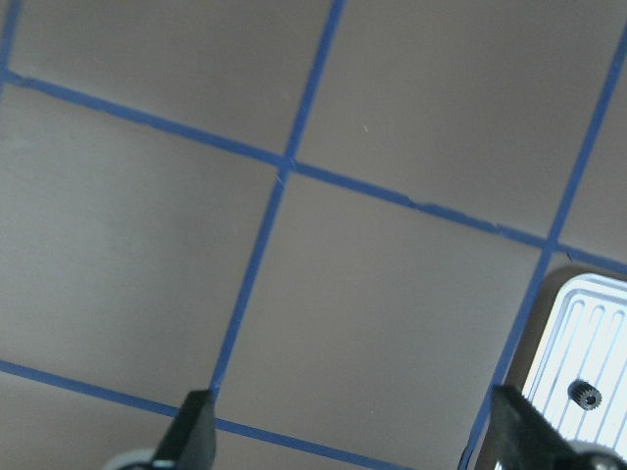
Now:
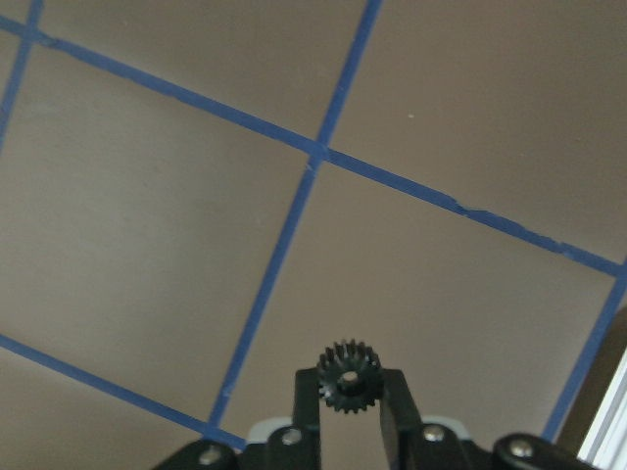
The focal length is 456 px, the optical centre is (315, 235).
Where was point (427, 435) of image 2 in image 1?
on the gripper
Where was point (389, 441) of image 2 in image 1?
on the gripper
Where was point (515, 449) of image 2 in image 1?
on the gripper
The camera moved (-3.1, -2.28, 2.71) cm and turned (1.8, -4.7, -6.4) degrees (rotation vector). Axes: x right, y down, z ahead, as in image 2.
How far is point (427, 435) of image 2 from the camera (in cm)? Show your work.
Same point in image 1: it moves with the camera, so can't triangulate
Depth by eye ≈ 11.2 cm
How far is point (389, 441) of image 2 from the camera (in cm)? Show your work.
Same point in image 1: it moves with the camera, so can't triangulate
Depth by eye ≈ 13.8 cm
